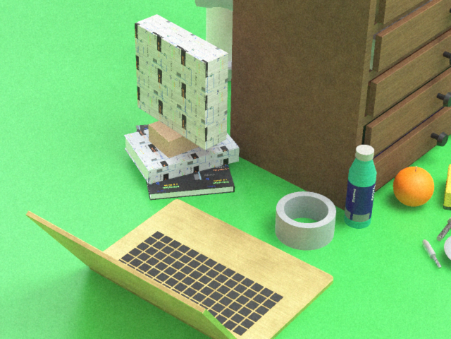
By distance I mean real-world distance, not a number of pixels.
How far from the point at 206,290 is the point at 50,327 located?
25.1 centimetres

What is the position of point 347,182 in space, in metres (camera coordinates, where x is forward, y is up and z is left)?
(1.840, -0.022, -0.208)

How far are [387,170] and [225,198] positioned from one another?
0.294 m

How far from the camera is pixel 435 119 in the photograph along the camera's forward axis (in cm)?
200.1

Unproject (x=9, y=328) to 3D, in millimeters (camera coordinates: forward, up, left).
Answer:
(1654, -244, 331)

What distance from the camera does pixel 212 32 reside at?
7.314 feet

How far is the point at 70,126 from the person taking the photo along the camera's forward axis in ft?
6.945

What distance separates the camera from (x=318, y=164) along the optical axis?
6.243 feet

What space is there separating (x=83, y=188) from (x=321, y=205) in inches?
17.04

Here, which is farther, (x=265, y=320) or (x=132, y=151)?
(x=132, y=151)

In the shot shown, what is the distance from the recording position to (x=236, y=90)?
1.964 meters

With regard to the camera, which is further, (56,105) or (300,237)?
(56,105)

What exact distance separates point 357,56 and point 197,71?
27.9 cm

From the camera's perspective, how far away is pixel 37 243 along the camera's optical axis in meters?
1.822

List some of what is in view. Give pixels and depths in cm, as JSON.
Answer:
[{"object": "laptop", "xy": [204, 272], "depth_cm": 174.8}, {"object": "box", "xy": [182, 80], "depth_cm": 187.9}]

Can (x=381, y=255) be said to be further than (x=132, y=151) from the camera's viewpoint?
No

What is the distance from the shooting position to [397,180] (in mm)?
1901

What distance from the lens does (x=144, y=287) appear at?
1.544 meters
